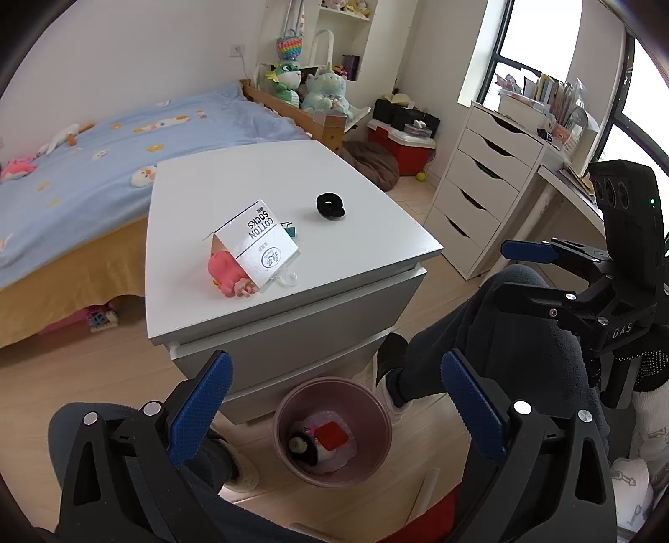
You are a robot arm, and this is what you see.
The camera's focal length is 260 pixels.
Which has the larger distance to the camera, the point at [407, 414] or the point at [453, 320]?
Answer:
The point at [407, 414].
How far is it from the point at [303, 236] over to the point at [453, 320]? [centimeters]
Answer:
28 cm.
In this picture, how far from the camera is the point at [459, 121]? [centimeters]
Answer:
131 cm.
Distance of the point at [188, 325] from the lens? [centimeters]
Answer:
19 cm.
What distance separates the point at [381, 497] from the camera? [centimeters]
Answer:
46 cm.
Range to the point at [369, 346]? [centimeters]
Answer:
48 cm.
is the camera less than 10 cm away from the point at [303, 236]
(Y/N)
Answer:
N.
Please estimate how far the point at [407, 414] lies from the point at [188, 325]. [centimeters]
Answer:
63 cm.
